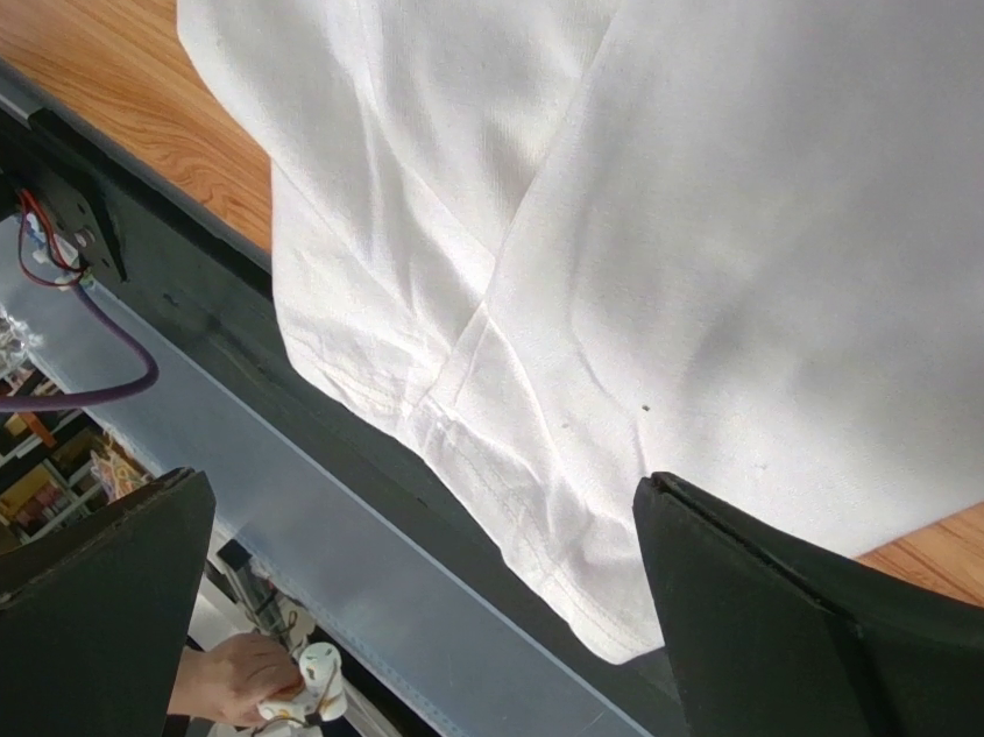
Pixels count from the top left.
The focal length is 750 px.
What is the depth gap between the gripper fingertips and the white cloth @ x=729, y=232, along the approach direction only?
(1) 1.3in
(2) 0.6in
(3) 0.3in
1
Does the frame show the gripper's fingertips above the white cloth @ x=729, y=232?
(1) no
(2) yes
1
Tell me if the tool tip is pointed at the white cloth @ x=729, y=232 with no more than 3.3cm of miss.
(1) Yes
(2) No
2
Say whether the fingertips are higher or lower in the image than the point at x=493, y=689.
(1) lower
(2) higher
2
